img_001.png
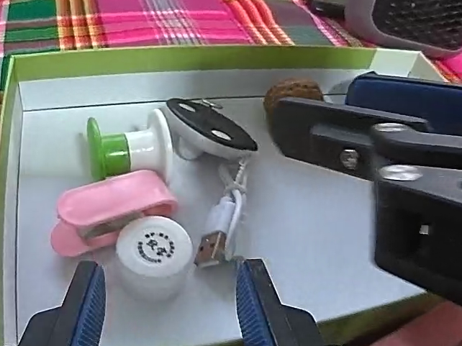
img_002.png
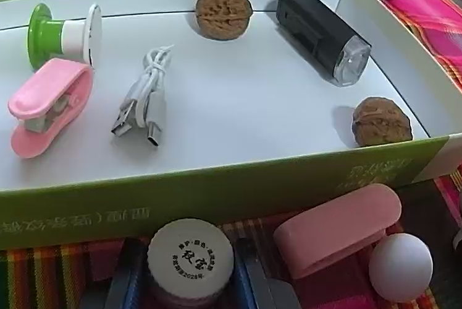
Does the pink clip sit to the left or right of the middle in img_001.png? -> Left.
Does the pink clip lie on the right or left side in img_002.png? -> Right.
